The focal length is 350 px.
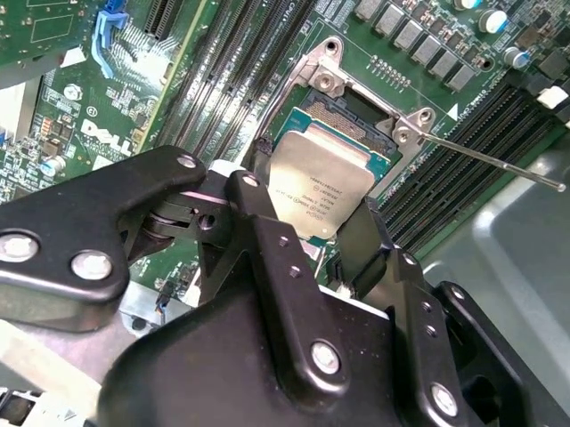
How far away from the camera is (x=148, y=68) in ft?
0.532

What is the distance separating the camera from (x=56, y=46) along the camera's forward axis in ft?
0.401

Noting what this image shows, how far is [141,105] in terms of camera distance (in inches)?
6.77

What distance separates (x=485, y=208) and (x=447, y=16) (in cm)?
10.5

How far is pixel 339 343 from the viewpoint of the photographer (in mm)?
68

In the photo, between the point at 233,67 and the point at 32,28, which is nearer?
the point at 32,28

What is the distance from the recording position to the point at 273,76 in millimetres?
161

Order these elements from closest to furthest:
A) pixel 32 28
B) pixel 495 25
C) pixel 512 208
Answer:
1. pixel 32 28
2. pixel 495 25
3. pixel 512 208

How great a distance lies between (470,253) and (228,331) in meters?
0.168

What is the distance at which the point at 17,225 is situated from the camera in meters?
0.061

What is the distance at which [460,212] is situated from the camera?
196mm

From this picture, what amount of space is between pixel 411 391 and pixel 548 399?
4.6 centimetres

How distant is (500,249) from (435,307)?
0.345 feet

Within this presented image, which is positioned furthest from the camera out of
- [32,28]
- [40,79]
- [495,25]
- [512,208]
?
[512,208]

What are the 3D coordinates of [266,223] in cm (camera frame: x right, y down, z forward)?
(-0.4, 0.3, 9.1)

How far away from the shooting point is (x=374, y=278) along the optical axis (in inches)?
4.90

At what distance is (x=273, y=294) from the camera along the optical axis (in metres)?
0.072

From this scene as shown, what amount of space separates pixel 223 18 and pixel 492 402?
0.163m

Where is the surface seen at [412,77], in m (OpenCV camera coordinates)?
(0.059, -0.061, 0.160)

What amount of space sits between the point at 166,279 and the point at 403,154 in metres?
0.170

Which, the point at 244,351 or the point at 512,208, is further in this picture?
the point at 512,208

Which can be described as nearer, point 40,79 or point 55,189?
point 55,189

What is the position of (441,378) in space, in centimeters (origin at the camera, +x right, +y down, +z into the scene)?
(3.3, 3.5, 7.4)
